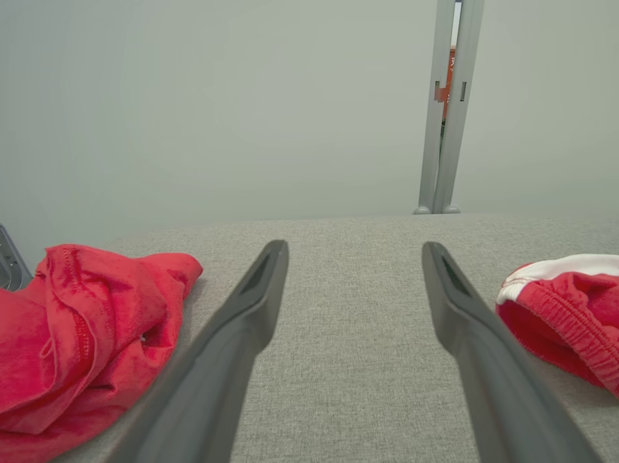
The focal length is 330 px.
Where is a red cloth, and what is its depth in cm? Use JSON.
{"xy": [37, 359], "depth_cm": 18.2}
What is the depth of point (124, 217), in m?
0.740
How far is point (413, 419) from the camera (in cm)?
19.7
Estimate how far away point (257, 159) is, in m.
0.683
